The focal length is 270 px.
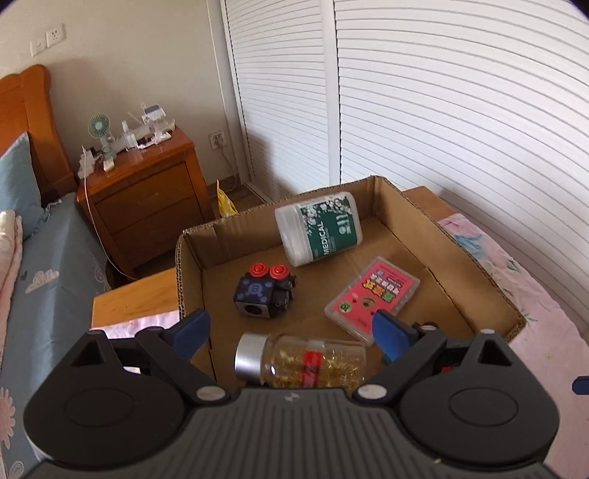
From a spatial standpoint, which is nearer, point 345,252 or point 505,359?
point 505,359

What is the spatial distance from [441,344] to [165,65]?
4.510 ft

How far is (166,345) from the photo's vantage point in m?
0.08

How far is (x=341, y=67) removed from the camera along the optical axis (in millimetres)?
548

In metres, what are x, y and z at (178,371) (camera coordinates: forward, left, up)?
(0.067, 0.032, -0.035)

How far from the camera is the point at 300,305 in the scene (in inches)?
10.69

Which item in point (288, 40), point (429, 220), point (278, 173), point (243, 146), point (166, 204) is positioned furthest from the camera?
point (243, 146)

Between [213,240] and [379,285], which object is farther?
[213,240]

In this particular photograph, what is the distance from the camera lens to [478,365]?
0.06 m

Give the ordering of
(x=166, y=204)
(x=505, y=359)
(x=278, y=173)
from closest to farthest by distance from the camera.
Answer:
(x=505, y=359), (x=166, y=204), (x=278, y=173)

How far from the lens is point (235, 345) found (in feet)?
0.80

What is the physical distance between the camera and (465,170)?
418 mm

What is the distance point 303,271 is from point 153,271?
99.1cm

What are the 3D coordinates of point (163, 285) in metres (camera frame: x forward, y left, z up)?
(0.325, 0.164, -0.049)

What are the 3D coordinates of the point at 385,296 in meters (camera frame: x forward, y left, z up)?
(0.246, -0.090, -0.047)

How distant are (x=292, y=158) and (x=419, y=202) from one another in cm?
71.8

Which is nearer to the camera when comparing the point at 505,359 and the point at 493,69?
the point at 505,359

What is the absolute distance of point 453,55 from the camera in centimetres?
31.2

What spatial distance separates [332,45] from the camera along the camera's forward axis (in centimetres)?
52.1

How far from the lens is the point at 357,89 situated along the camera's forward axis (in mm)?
547

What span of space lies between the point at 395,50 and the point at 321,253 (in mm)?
440

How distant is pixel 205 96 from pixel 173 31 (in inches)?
15.40

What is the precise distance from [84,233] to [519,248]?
119.7 cm
